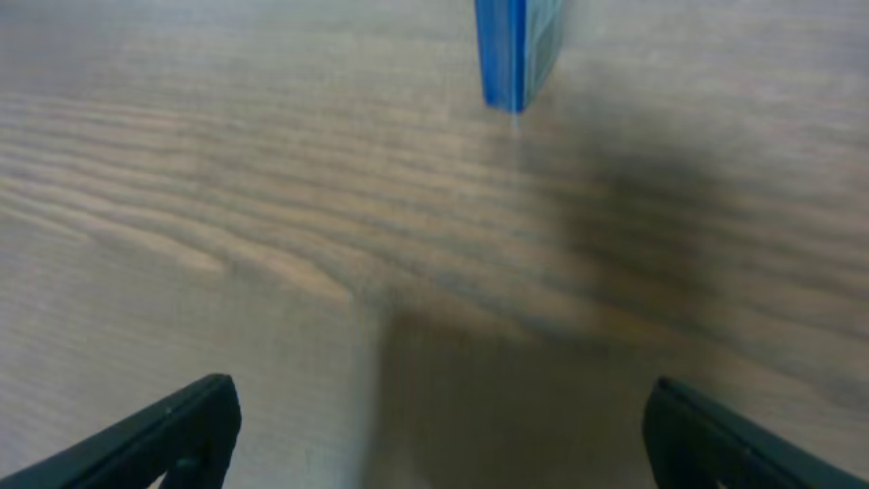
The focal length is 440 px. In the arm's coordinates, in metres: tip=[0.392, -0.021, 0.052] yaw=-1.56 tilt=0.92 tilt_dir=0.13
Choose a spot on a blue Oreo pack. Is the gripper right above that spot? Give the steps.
Blue Oreo pack: pixel (518, 22)
Spot straight below the gripper: (460, 421)
Offset right in the picture ≈ 0.027 m
Offset up in the picture ≈ 0.127 m
Picture right, in the arm's axes = (cos(yaw), sin(yaw)) = (cos(-1.56), sin(-1.56)) = (0.011, -1.000)
Picture up, in the arm's axes = (-sin(yaw), cos(yaw)) = (1.000, 0.011)
Move = offset right × picture right + offset up × picture up = 0.027 × (0.011, -1.000) + 0.127 × (1.000, 0.011) = (0.127, -0.026) m
Target = tip + move = (0.392, -0.021) + (0.127, -0.026) = (0.519, -0.047) m
Distance to move = √(0.127² + (-0.026)²) = 0.130 m
Lined up (within 0.02 m)? 0.130 ≥ 0.02, so no
